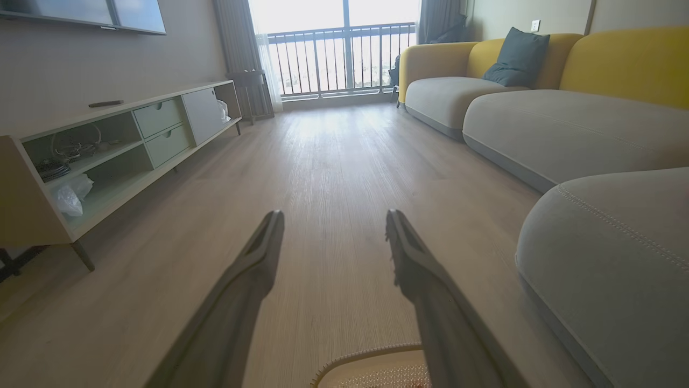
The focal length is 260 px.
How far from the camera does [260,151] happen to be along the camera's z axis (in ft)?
6.50

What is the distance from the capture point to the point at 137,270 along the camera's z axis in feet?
2.97

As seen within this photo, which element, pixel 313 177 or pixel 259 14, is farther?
pixel 259 14

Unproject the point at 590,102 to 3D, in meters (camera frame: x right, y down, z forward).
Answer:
(1.021, -0.346, 1.044)

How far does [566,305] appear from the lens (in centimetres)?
48.3

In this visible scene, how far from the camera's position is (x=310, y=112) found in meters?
3.19

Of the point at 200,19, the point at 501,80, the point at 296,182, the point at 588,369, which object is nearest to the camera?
the point at 588,369

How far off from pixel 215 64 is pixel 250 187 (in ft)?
6.76

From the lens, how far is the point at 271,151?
1959mm

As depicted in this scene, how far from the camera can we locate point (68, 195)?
877mm

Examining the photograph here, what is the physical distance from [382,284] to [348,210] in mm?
419

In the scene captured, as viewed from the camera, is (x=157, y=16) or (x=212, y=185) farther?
(x=157, y=16)

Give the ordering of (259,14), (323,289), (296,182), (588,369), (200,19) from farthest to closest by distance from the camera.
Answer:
(259,14) > (200,19) > (296,182) > (323,289) > (588,369)

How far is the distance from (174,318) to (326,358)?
1.481 feet

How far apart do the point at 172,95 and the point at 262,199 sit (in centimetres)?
74.4

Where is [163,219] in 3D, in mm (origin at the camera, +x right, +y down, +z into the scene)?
(-820, 154, 1192)

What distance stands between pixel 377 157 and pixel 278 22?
2564 millimetres

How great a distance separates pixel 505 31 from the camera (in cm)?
230.8

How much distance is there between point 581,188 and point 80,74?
1924 mm

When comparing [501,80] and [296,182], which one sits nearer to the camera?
[296,182]

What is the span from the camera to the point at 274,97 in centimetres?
319.4

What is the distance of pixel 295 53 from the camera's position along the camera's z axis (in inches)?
131.40

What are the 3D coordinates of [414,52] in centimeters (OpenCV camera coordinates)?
(68.7, -129.2, 253.2)
